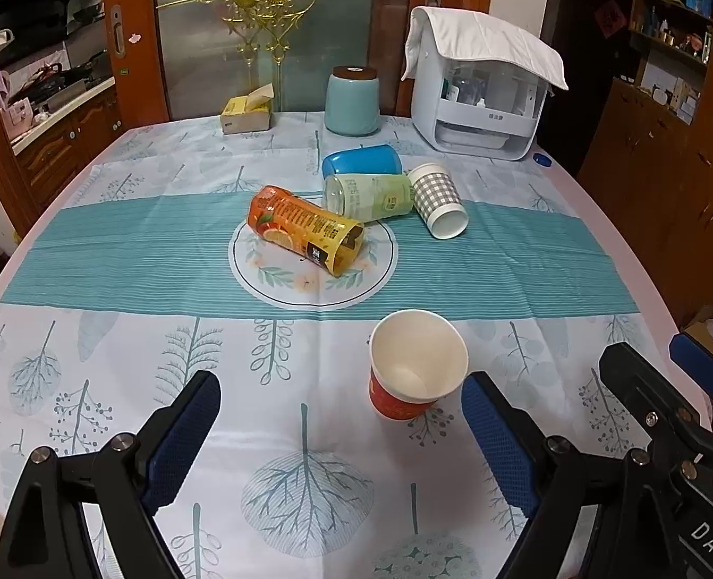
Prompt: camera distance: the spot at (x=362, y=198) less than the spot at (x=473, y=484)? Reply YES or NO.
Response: NO.

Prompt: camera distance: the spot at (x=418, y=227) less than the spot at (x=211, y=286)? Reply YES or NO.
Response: NO.

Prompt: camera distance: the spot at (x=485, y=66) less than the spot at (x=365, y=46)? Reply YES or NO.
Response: YES.

